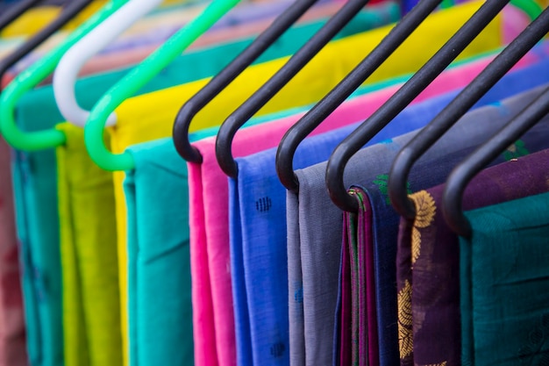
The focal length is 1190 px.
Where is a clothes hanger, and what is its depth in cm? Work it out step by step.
Pixel: (458, 113)
Edge pixels: (389, 196), (547, 10)
Size in pixels = √((547 − 389)² + (196 − 10)²) = 244 px
True size ≈ 17.0 cm
Distance from the camera = focal length × true size / size in pixels = 1190 × 17.0 / 244 = 82.9 cm
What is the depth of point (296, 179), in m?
0.893
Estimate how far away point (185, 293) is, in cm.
106.5
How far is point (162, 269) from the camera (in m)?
1.036
